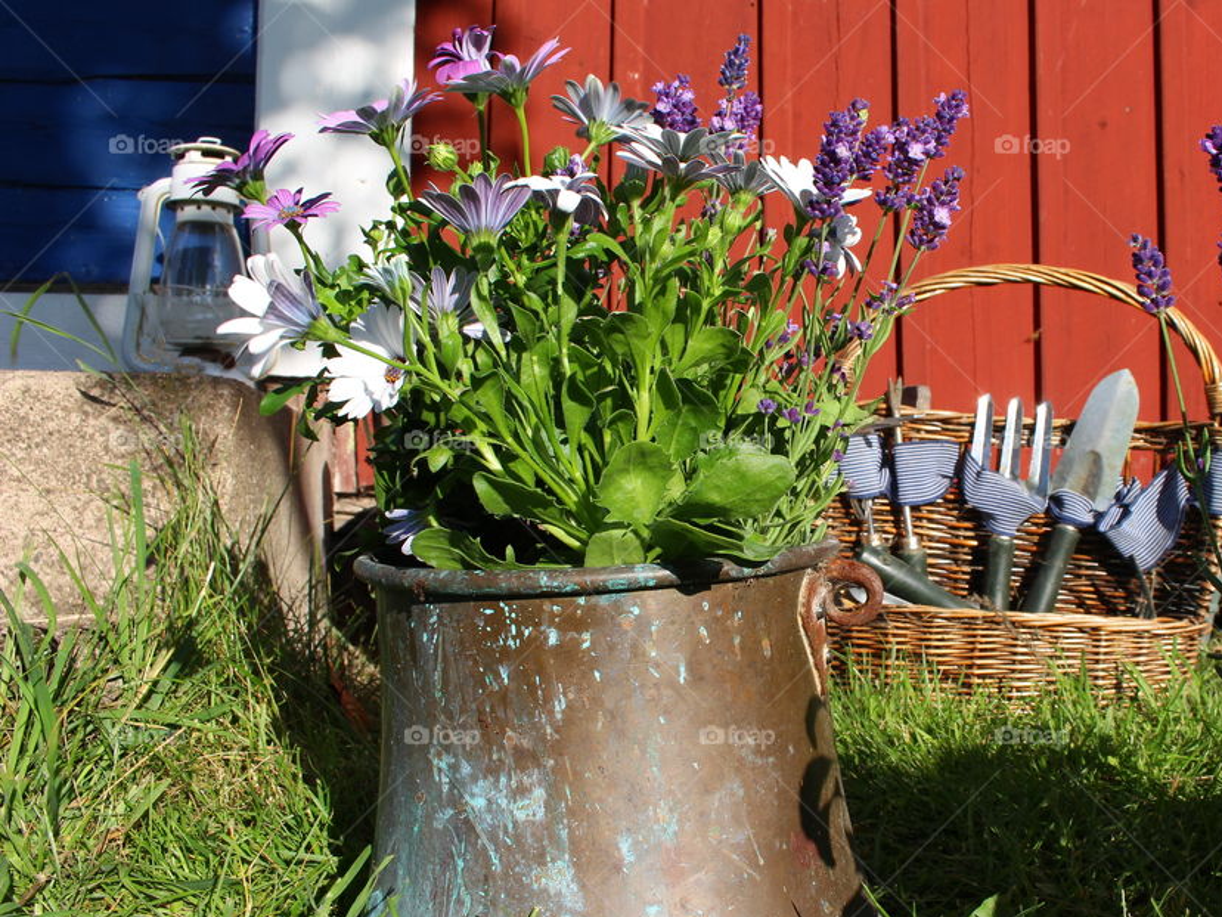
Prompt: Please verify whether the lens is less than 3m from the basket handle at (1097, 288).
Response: yes

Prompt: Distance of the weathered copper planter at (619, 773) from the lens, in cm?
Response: 109.3cm

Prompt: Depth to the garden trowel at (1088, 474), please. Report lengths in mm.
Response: 1767mm

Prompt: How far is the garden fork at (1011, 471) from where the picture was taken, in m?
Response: 1.783m

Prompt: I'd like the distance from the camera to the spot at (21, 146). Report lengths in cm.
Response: 201.5cm

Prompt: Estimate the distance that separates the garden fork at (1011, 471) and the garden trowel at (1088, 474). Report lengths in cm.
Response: 8.4cm

